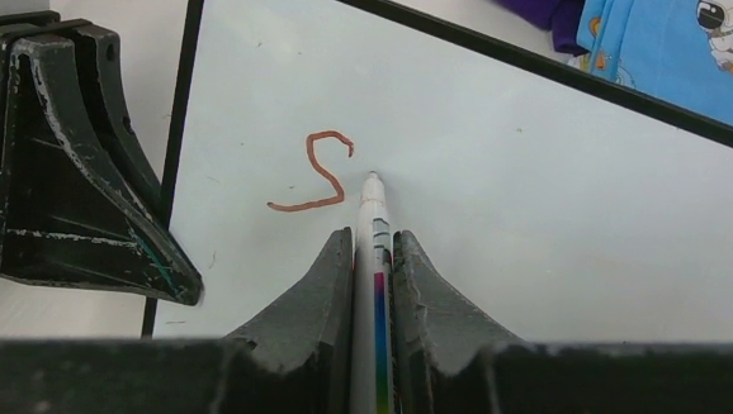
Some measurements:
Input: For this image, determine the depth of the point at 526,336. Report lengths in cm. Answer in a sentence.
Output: Measured from the camera, the point at 526,336 is 20.3 cm away.
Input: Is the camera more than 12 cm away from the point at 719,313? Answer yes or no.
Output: Yes.
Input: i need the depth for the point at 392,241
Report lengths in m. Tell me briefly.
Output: The point at 392,241 is at a depth of 0.141 m.
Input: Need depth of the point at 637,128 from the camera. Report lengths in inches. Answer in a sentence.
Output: The distance between the lens and the point at 637,128 is 6.3 in.
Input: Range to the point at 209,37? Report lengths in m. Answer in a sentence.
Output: The point at 209,37 has a depth from the camera of 0.195 m.
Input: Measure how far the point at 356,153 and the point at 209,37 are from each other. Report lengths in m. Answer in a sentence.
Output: A straight line from the point at 356,153 to the point at 209,37 would be 0.067 m long.
